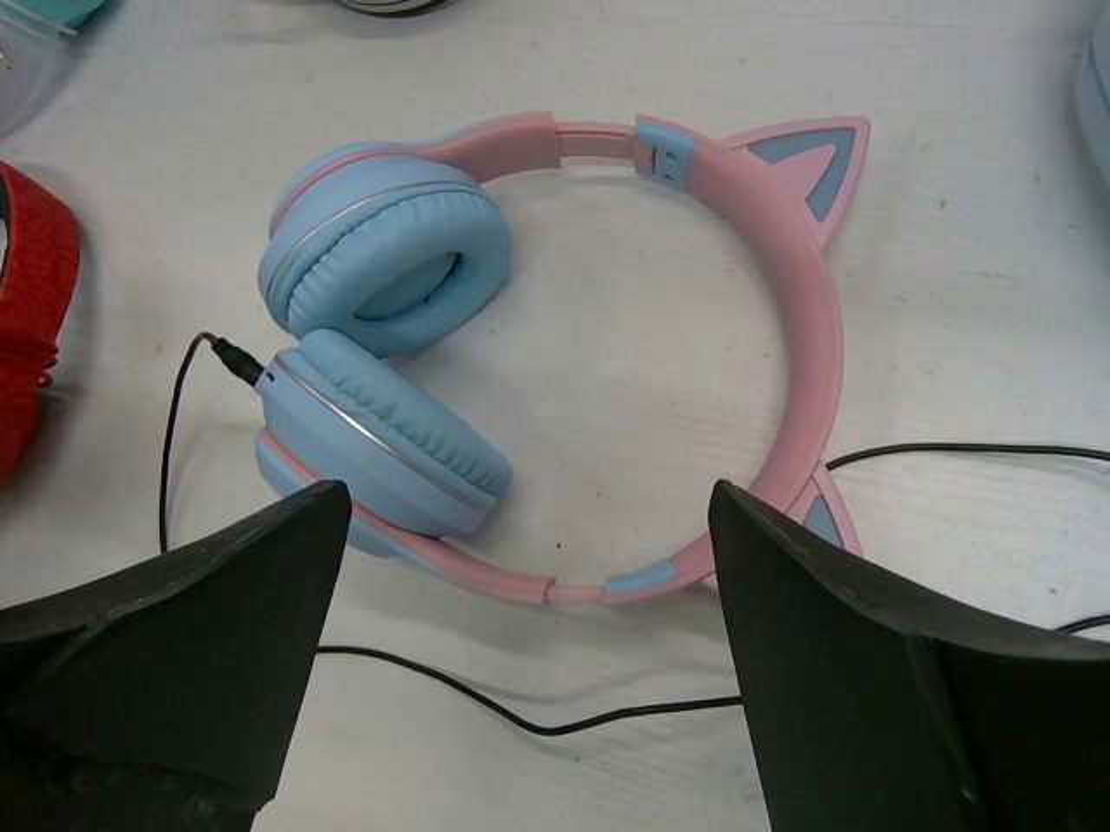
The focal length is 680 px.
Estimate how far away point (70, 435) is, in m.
0.332
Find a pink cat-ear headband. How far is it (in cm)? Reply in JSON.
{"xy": [387, 252], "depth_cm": 21.5}
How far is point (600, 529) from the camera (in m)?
0.253
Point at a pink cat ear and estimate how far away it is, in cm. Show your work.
Pixel: (816, 156)
Endpoints: (782, 185), (852, 117)
Apparent size = sqrt((852 - 782)^2 + (185 - 117)^2) = 98 px
True size ≈ 3.5 cm
Depth = focal length * true size / apparent size = 680 * 3.5 / 98 = 24.3 cm
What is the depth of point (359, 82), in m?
0.323
